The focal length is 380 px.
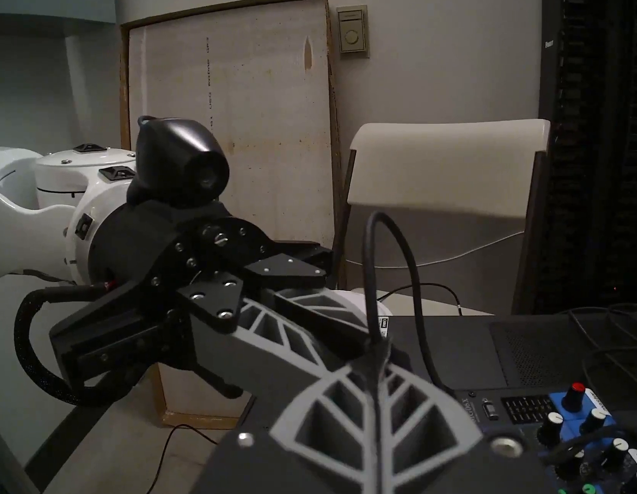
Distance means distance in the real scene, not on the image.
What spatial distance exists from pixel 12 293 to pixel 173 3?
947 mm

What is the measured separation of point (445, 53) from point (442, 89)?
0.317 ft

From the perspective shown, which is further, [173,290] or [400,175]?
[400,175]

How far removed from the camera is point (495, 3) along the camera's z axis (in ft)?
3.024

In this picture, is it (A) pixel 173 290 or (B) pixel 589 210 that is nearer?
(A) pixel 173 290

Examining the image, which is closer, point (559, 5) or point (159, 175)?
point (159, 175)

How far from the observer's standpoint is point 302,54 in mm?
992

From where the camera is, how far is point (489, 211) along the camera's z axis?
77.6 centimetres

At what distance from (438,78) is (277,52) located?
454 millimetres

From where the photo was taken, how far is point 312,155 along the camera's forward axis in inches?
40.44

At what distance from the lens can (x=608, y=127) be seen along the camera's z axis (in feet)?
2.721

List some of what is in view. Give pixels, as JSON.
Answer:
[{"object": "thin cable", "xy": [414, 274]}]

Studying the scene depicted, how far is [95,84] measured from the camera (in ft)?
3.914

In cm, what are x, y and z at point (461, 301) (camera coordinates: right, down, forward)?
(48.5, 18.4, 121.5)

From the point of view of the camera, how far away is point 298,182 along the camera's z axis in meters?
1.047

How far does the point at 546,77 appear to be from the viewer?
0.907 metres

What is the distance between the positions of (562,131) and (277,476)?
1106 mm

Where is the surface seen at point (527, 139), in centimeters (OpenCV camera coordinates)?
(42.6, -22.7, 70.8)
